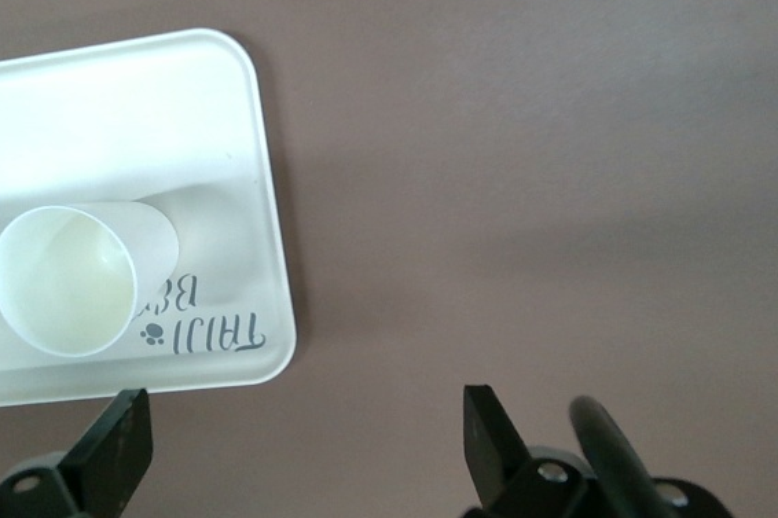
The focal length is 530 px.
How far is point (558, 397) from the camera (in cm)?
33.5
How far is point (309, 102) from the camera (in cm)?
32.2
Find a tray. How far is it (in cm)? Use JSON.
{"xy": [150, 120], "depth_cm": 32.8}
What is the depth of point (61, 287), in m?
0.298
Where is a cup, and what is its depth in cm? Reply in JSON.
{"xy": [77, 268], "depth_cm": 31.8}
